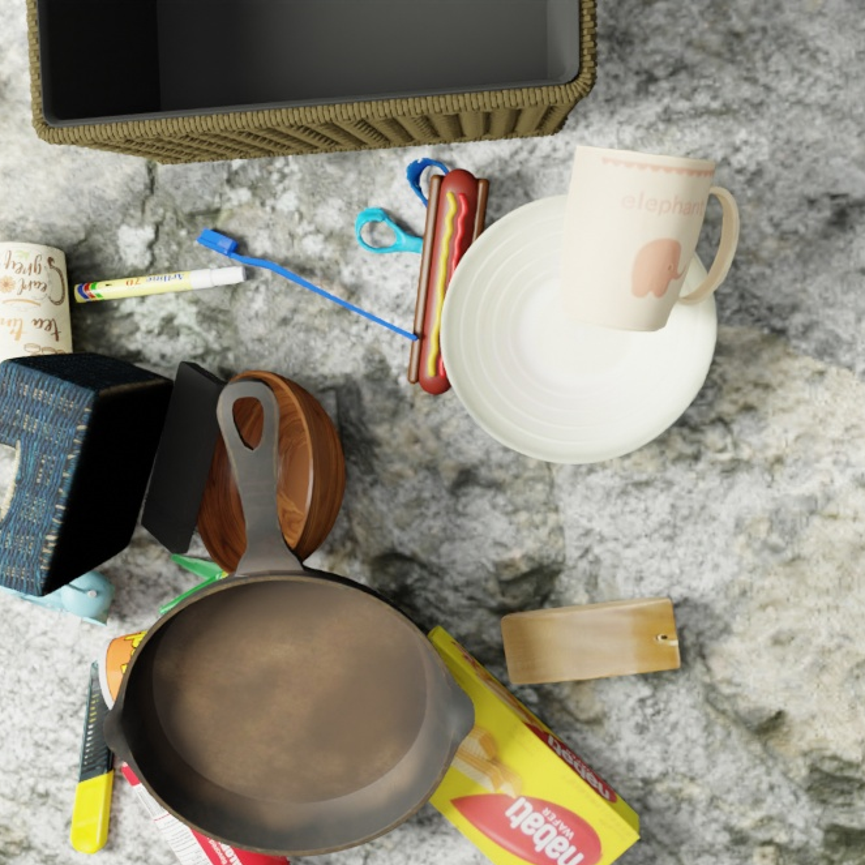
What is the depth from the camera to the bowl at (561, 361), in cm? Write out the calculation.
Edge pixels: (456, 267), (682, 415)
Actual size parallel to the image plane ≈ 18.3 cm
Apparent size = √((682 - 456)² + (415 - 267)²) = 270 px
Focal length ≈ 1200 px
Depth = focal length · actual size / apparent size = 1200 · 18.3 / 270 = 81.3 cm
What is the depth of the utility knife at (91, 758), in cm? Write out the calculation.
Edge pixels: (97, 665), (78, 851)
Actual size parallel to the image plane ≈ 14.8 cm
Apparent size = √((97 - 78)² + (851 - 665)²) = 187 px
Depth = focal length · actual size / apparent size = 1200 · 14.8 / 187 = 95.0 cm
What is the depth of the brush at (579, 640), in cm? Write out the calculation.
Edge pixels: (505, 651), (678, 632)
Actual size parallel to the image plane ≈ 12.2 cm
Apparent size = √((678 - 505)² + (651 - 632)²) = 174 px
Depth = focal length · actual size / apparent size = 1200 · 12.2 / 174 = 84.1 cm
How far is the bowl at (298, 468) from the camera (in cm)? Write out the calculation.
Edge pixels: (234, 375), (234, 571)
Actual size parallel to the image plane ≈ 14.0 cm
Apparent size = 571 - 375 = 196 px
Depth = focal length · actual size / apparent size = 1200 · 14.0 / 196 = 85.7 cm
